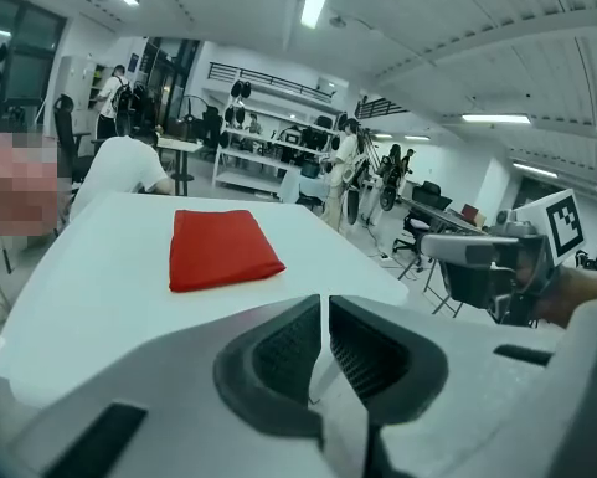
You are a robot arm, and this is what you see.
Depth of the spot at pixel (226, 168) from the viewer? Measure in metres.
The spot at pixel (226, 168) has a depth from the camera of 3.672 m.
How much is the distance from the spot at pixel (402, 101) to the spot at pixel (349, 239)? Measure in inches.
A straight line from the spot at pixel (402, 101) to the spot at pixel (349, 239) would be 129.3 in long.
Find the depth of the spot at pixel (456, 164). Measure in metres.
The camera is separated from the spot at pixel (456, 164) by 3.897 m.
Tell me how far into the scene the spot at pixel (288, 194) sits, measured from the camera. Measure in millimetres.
The spot at pixel (288, 194) has a depth from the camera of 2467 mm.
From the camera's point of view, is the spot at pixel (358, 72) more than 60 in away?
Yes
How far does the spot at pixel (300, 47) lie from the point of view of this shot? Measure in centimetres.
The distance between the lens and the spot at pixel (300, 47) is 235.6 cm.
